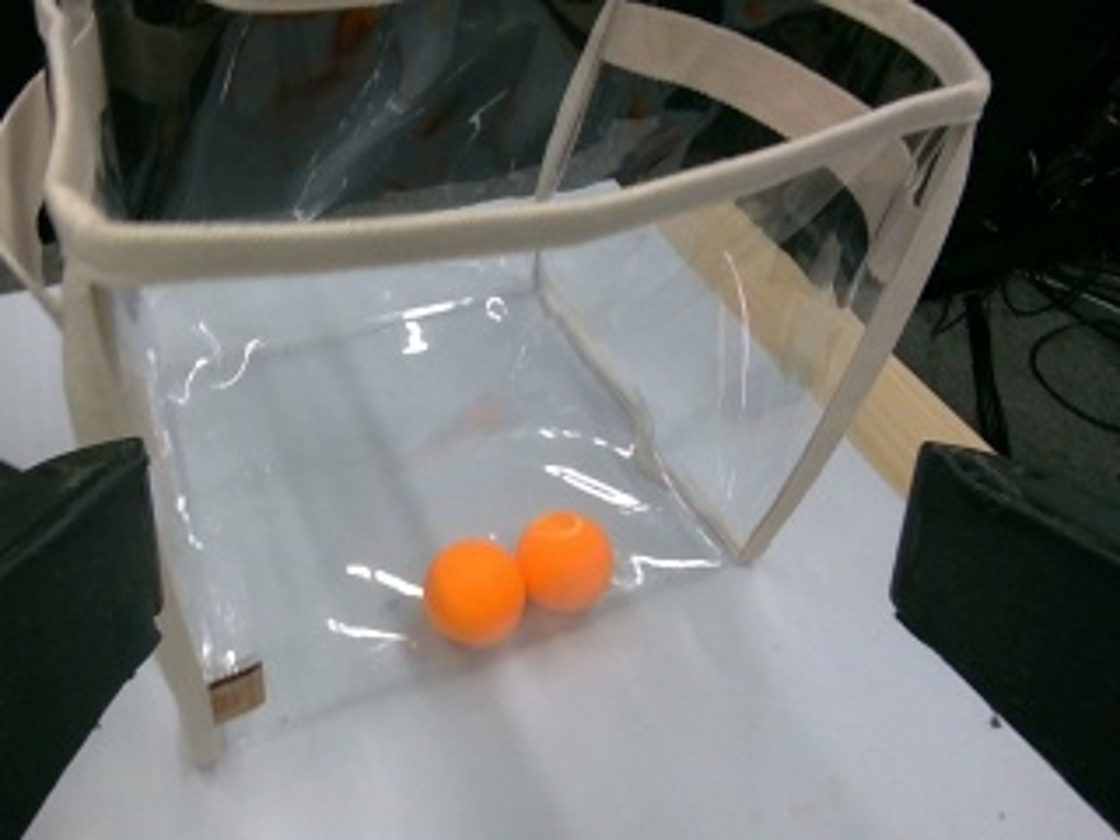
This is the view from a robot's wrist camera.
When the orange ball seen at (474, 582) is spotted before the small tag seen at (236, 691) during a straight side-to-side glance across the photo, toward which side, left or right, is the glance moving? left
In a mirrored copy of this image, which would be further left, the orange ball or the small tag seen at (236, 691)? the orange ball
